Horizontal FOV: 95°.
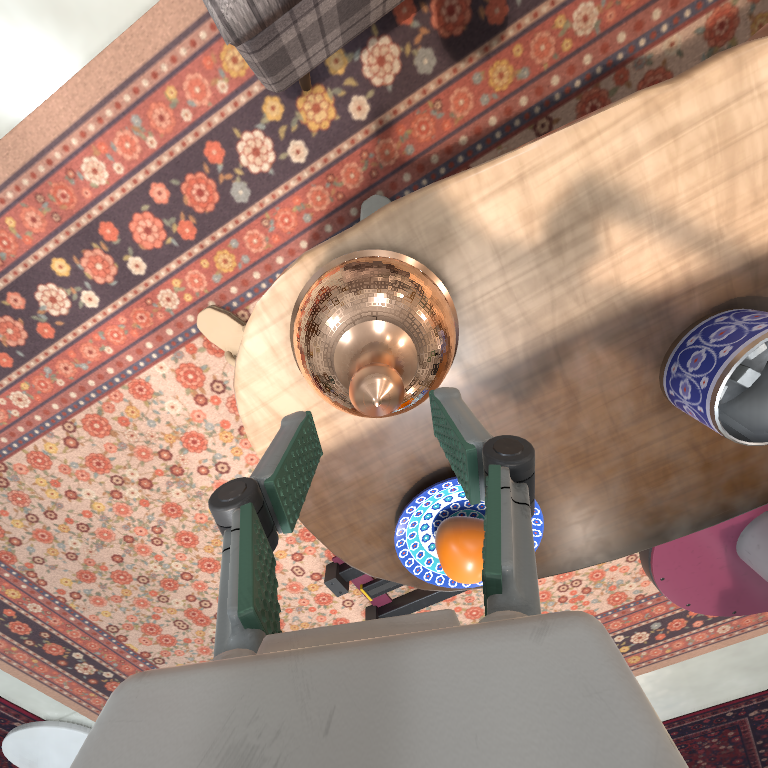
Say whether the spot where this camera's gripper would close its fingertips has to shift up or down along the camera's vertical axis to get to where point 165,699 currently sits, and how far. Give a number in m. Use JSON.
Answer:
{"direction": "down", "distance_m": 0.024}

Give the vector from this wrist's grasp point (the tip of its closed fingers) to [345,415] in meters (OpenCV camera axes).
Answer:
(-0.032, 0.008, 0.176)

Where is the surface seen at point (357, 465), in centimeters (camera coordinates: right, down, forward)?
(-2.7, 8.3, 35.5)

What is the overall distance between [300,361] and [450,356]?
115 millimetres

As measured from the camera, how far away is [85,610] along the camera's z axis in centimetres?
104.3

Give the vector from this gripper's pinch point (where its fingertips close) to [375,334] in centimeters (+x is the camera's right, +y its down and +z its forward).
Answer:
(-0.1, -5.4, 7.1)

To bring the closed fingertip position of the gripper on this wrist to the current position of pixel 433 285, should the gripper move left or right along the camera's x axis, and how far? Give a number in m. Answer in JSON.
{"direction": "right", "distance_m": 0.041}

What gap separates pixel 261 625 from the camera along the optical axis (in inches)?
3.10

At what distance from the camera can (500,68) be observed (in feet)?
1.87

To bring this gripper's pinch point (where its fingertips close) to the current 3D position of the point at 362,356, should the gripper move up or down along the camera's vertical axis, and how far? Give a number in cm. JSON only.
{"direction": "up", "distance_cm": 4.0}

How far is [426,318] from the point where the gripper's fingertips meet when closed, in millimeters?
114

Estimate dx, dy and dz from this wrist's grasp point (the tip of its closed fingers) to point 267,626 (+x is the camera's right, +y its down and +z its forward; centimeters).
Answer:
(-2.3, 3.5, -7.4)

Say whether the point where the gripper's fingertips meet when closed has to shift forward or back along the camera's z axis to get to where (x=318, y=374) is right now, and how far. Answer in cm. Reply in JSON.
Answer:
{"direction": "forward", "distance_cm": 9.8}

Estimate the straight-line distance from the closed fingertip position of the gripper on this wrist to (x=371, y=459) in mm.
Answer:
204

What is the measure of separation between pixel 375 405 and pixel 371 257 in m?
0.13

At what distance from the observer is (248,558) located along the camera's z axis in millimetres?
89

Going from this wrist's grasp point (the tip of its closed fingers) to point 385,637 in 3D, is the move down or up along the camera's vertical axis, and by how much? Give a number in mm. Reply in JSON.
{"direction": "down", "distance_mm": 17}

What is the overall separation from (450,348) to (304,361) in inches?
4.33

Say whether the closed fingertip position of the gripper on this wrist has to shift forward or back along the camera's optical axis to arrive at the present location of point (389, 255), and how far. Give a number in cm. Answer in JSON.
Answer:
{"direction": "forward", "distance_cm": 10.7}

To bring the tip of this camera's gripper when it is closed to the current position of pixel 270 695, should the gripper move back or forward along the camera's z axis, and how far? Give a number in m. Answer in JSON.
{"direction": "back", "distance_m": 0.108}
